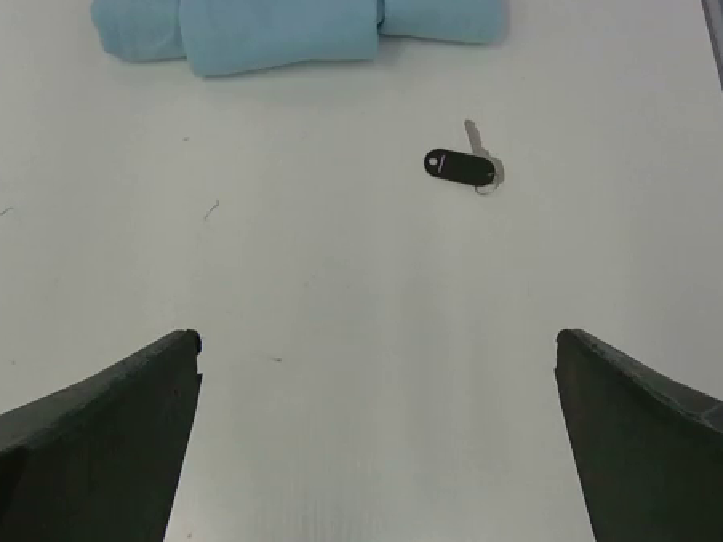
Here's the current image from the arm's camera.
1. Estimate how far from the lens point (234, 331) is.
15.3 inches
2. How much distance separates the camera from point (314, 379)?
14.9 inches
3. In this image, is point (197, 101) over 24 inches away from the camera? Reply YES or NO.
NO
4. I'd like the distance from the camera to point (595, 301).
15.4 inches
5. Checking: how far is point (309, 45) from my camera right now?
16.6 inches
